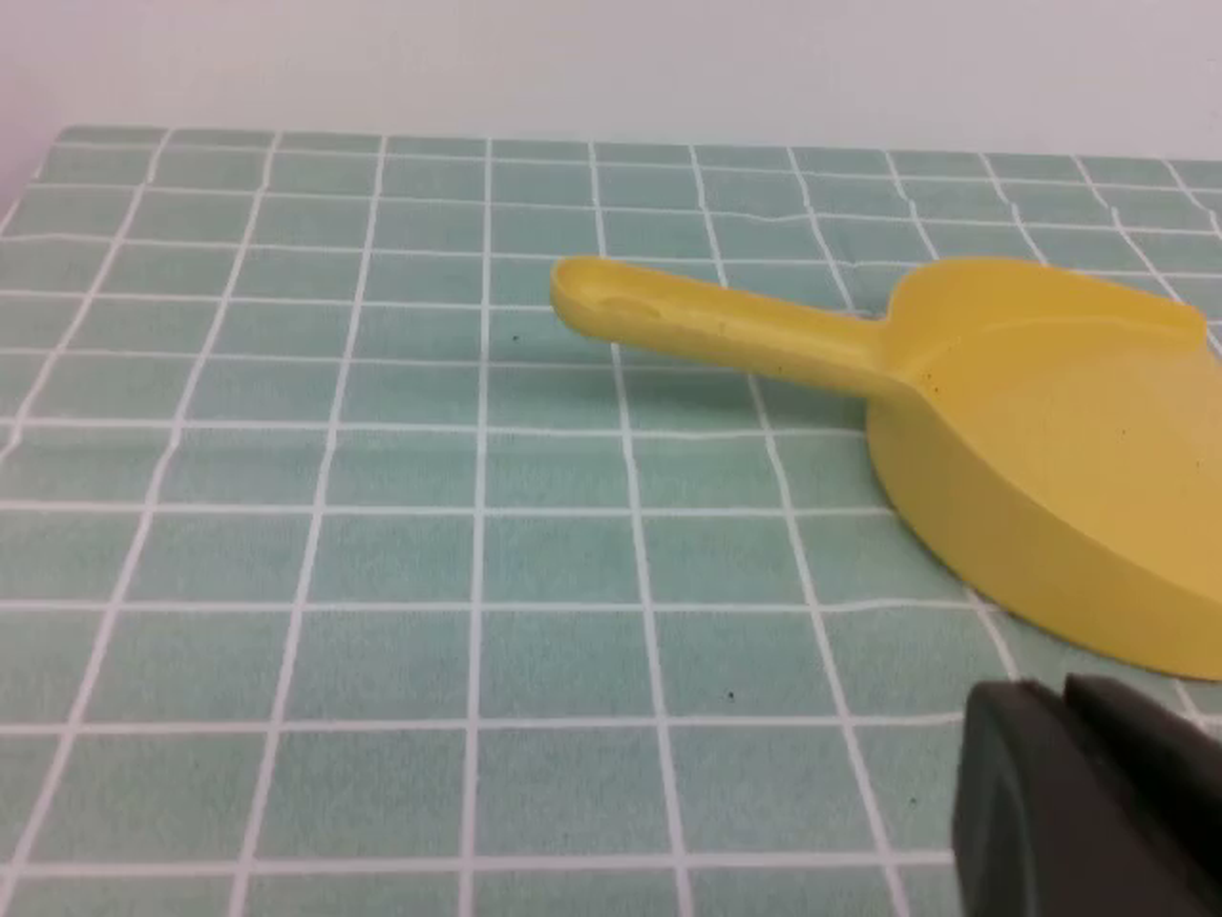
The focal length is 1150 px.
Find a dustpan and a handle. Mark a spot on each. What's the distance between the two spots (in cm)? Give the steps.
Dustpan: pixel (1045, 400), depth ~ 42.1 cm
Handle: pixel (608, 300), depth ~ 33.8 cm
Difference in the image plane ~ 16.1 cm
Depth difference = 42.1 - 33.8 = 8.3 cm
Straight-line distance = sqrt(difference in the image plane**2 + depth difference**2) = sqrt(16.1**2 + 8.3**2) = 18.1 cm
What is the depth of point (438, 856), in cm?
26.9
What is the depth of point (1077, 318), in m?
0.453
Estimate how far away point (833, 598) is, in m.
0.340
